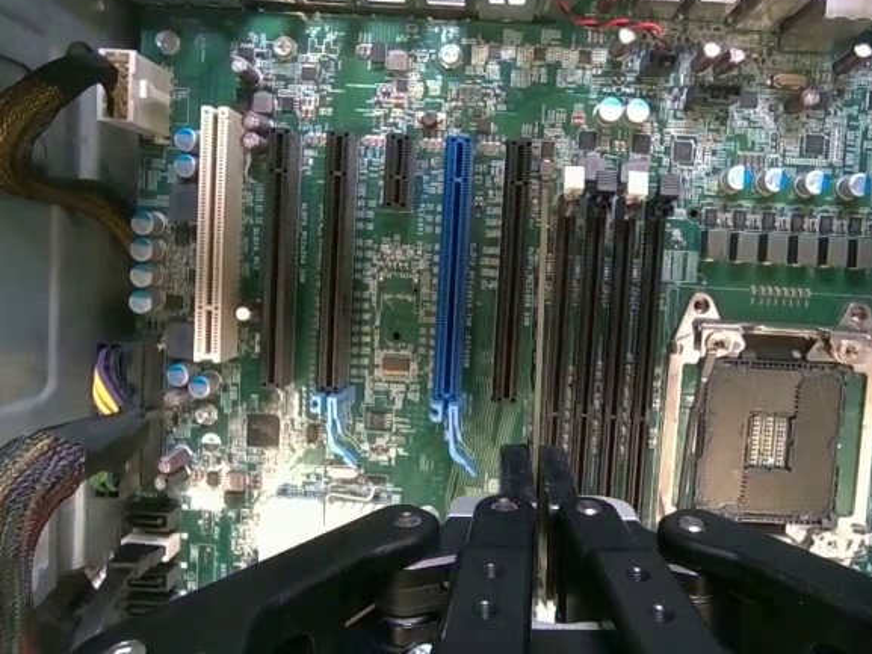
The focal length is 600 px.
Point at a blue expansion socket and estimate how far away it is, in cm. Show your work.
Location: (448, 401)
Edge pixels: (449, 136), (454, 459)
Size in the image = √((454 − 449)² + (459 − 136)²) = 323 px
Actual size ≈ 10.7 cm
Depth = focal length × actual size ÷ size in the image = 600 × 10.7 ÷ 323 = 19.9 cm
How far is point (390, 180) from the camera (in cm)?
19.9
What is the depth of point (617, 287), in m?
0.206
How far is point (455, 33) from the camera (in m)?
0.205
